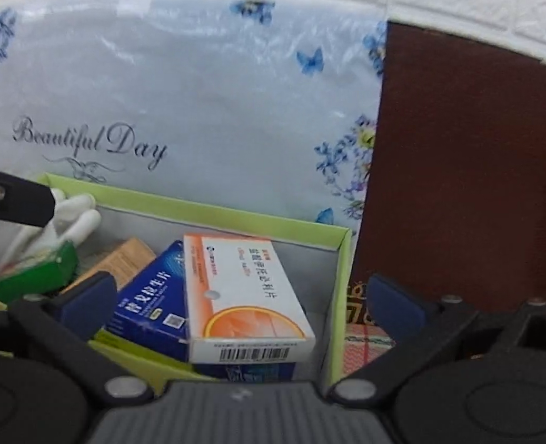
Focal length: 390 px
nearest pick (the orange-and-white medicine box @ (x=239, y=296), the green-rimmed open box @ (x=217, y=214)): the orange-and-white medicine box
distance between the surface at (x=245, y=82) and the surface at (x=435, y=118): 13.8 cm
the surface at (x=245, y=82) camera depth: 26.3 cm
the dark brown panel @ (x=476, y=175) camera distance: 26.4 cm
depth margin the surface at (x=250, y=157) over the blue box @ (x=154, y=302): 5.5 cm
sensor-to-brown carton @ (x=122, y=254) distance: 26.2 cm
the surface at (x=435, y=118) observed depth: 25.2 cm
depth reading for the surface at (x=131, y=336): 21.5 cm
